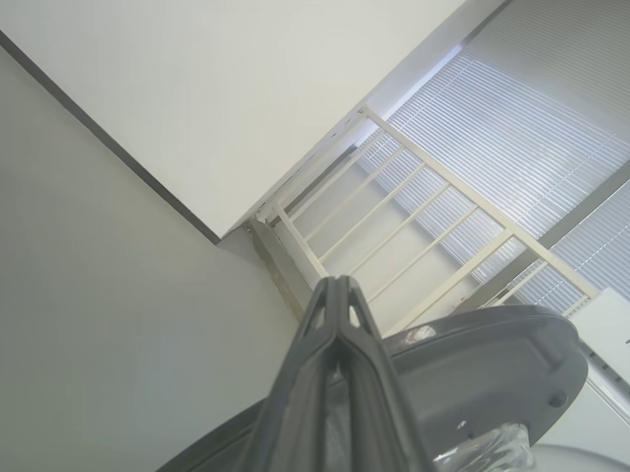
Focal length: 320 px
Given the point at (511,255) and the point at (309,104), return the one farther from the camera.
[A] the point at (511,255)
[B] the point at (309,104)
[B] the point at (309,104)
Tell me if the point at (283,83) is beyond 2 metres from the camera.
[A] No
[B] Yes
[A] No
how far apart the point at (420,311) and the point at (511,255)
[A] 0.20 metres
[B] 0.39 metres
[B] 0.39 metres
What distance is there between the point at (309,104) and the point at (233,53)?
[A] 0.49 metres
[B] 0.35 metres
[B] 0.35 metres
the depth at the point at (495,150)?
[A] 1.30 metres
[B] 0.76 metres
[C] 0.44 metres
[A] 1.30 metres
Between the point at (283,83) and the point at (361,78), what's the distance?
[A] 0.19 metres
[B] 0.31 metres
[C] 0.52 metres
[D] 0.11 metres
[B] 0.31 metres
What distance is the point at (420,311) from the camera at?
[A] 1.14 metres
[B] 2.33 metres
[A] 1.14 metres
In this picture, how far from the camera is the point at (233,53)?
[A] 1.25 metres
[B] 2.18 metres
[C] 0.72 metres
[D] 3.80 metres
[A] 1.25 metres
